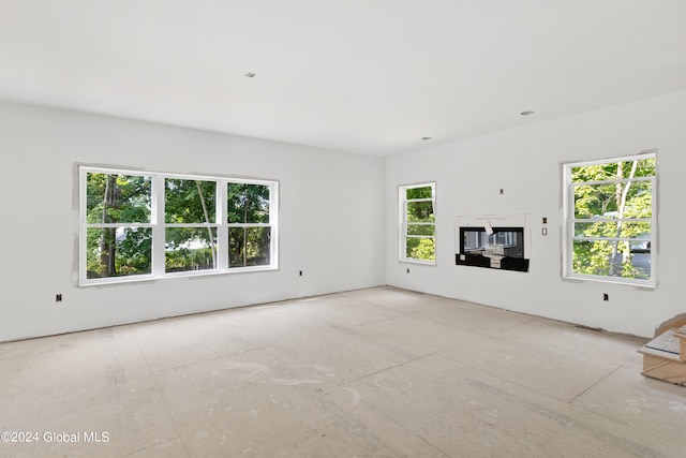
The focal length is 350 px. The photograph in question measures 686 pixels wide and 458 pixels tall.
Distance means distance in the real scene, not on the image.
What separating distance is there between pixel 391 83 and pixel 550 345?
3.33 m

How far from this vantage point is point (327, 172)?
22.0 ft

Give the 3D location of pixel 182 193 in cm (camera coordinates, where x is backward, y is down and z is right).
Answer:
(-530, -54, -243)

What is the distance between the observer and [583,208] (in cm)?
474

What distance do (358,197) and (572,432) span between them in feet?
17.7

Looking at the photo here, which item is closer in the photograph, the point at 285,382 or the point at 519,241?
the point at 285,382

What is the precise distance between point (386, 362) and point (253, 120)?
3541 millimetres

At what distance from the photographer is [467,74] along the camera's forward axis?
3422mm

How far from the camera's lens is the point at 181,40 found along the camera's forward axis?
2.76 m

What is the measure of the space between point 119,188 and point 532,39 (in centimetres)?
514

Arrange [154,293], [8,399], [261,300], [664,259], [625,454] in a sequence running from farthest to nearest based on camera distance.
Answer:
[261,300] → [154,293] → [664,259] → [8,399] → [625,454]

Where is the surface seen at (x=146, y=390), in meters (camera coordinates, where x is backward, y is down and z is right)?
(-2.86, 1.32, -1.61)

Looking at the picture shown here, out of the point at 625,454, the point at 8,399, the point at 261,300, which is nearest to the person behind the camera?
the point at 625,454

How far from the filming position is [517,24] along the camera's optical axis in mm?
2574

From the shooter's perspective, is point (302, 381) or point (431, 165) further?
point (431, 165)

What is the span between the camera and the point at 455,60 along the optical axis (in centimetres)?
314

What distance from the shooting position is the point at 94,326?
4516mm

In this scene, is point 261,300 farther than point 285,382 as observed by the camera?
Yes

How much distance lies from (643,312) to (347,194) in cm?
479

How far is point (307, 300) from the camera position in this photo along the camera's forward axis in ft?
20.1

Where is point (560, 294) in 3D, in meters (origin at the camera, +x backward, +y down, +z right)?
(-4.82, 0.90, 2.99)

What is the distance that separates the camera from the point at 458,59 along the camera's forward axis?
312 cm

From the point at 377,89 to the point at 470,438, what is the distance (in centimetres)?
327
